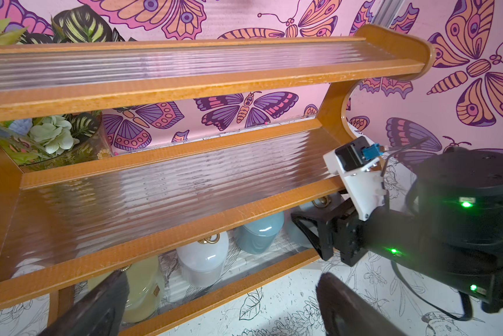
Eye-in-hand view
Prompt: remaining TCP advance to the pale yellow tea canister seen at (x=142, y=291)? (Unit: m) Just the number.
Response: 0.08

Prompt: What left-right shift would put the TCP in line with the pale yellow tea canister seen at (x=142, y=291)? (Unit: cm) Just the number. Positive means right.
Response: -9

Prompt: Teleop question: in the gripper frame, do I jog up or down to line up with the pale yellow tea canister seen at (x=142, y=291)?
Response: down

